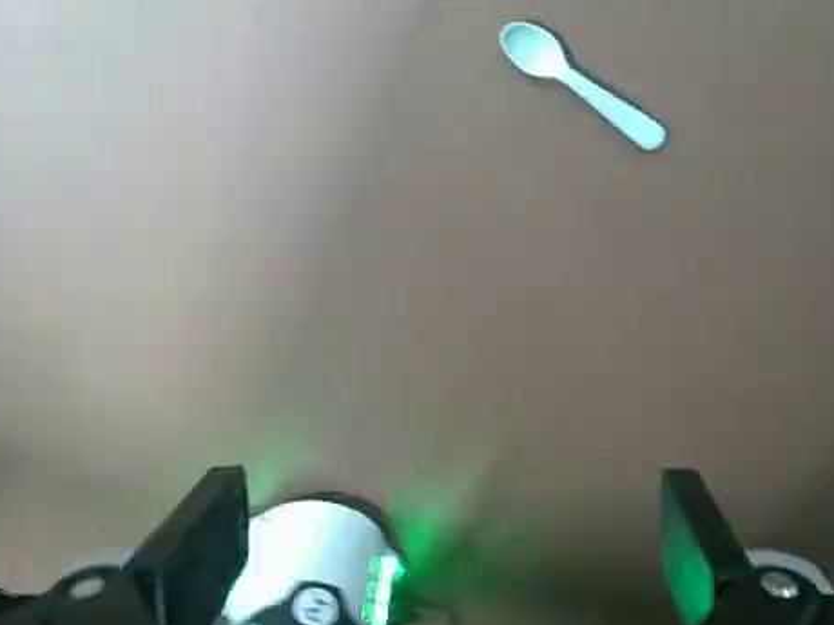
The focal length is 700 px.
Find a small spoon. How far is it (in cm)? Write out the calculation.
Position in the image: (579, 82)
Edge pixels: (503, 29), (666, 137)
Apparent size = sqrt((666 - 503)^2 + (137 - 29)^2) = 196 px
True size ≈ 15.5 cm
Depth = focal length * true size / apparent size = 700 * 15.5 / 196 = 55.4 cm
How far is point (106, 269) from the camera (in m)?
0.583
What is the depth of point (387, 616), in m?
0.704
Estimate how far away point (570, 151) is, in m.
0.559
